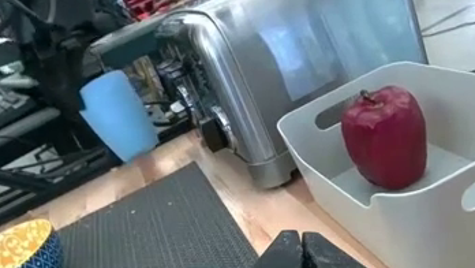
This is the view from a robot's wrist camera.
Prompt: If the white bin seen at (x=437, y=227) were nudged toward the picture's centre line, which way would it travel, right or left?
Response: left

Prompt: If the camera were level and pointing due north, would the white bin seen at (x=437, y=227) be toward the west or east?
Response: east

